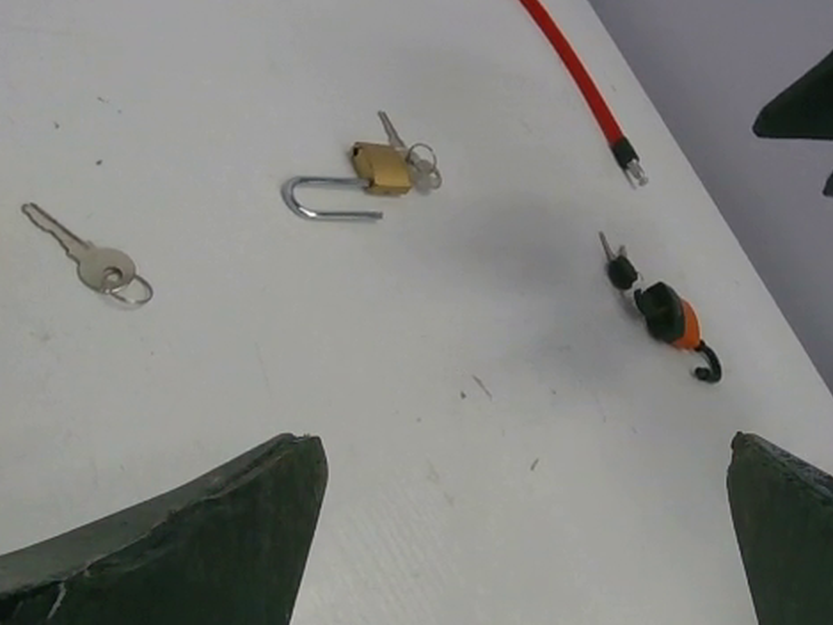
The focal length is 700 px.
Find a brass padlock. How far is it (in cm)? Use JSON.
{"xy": [380, 164], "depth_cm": 38.5}
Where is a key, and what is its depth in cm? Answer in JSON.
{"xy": [107, 270], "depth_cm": 26.2}
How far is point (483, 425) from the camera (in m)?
0.36
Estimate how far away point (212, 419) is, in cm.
26.4
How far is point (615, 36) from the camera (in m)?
0.83
